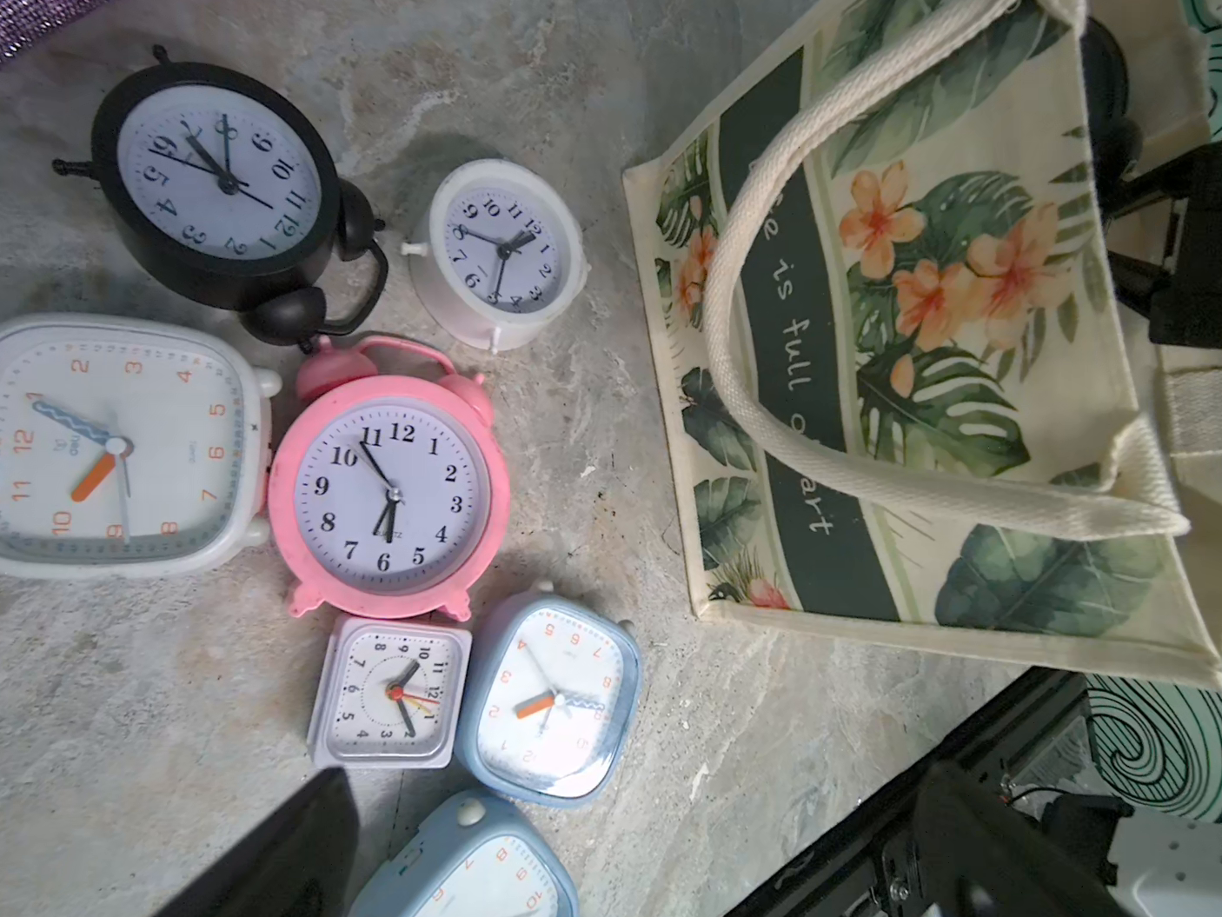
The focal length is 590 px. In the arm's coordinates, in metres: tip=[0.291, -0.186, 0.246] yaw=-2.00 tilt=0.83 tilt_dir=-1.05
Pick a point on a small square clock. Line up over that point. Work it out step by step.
Small square clock: at (389, 692)
Going straight down, the gripper lands at: (393, 638)
Gap right in the image ~ 0.001 m
Gap up in the image ~ -0.023 m
Image right, in the arm's axes = (cos(yaw), sin(yaw)) = (cos(-2.00), sin(-2.00)) = (-0.416, -0.909)
Image up, in the arm's axes = (-sin(yaw), cos(yaw)) = (0.909, -0.416)
Move = gap right * image right + gap up * image up = 0.001 * (-0.416, -0.909) + (-0.023) * (0.909, -0.416) = (-0.021, 0.009) m
Goal = tip + move = (0.291, -0.186) + (-0.021, 0.009) = (0.270, -0.177) m
Distance to move = sqrt((-0.021)**2 + 0.009**2) = 0.023 m
Lined up already (within 0.02 m)? 0.023 >= 0.02, so no
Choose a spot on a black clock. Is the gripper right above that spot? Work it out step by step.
Black clock: at (222, 182)
Going straight down, the gripper lands at: (393, 638)
Gap right in the image ~ -0.084 m
Gap up in the image ~ 0.186 m
Image right, in the arm's axes = (cos(yaw), sin(yaw)) = (cos(-2.00), sin(-2.00)) = (-0.416, -0.909)
Image up, in the arm's axes = (-sin(yaw), cos(yaw)) = (0.909, -0.416)
Move = gap right * image right + gap up * image up = -0.084 * (-0.416, -0.909) + 0.186 * (0.909, -0.416) = (0.204, -0.001) m
Goal = tip + move = (0.291, -0.186) + (0.204, -0.001) = (0.495, -0.187) m
Distance to move = sqrt(0.204**2 + (-0.001)**2) = 0.204 m
Lined up (within 0.02 m)? 0.204 >= 0.02, so no
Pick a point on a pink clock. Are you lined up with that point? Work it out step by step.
Pink clock: at (389, 490)
Going straight down, the gripper lands at: (393, 638)
Gap right in the image ~ -0.007 m
Gap up in the image ~ 0.064 m
Image right, in the arm's axes = (cos(yaw), sin(yaw)) = (cos(-2.00), sin(-2.00)) = (-0.416, -0.909)
Image up, in the arm's axes = (-sin(yaw), cos(yaw)) = (0.909, -0.416)
Move = gap right * image right + gap up * image up = -0.007 * (-0.416, -0.909) + 0.064 * (0.909, -0.416) = (0.061, -0.020) m
Goal = tip + move = (0.291, -0.186) + (0.061, -0.020) = (0.352, -0.206) m
Distance to move = sqrt(0.061**2 + (-0.020)**2) = 0.064 m
Lined up (within 0.02 m)? 0.064 >= 0.02, so no
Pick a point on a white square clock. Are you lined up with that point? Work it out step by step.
White square clock: at (96, 444)
Going straight down, the gripper lands at: (393, 638)
Gap right in the image ~ -0.112 m
Gap up in the image ~ 0.075 m
Image right, in the arm's axes = (cos(yaw), sin(yaw)) = (cos(-2.00), sin(-2.00)) = (-0.416, -0.909)
Image up, in the arm's axes = (-sin(yaw), cos(yaw)) = (0.909, -0.416)
Move = gap right * image right + gap up * image up = -0.112 * (-0.416, -0.909) + 0.075 * (0.909, -0.416) = (0.115, 0.071) m
Goal = tip + move = (0.291, -0.186) + (0.115, 0.071) = (0.406, -0.115) m
Distance to move = sqrt(0.115**2 + 0.071**2) = 0.135 m
Lined up (within 0.02 m)? 0.135 >= 0.02, so no
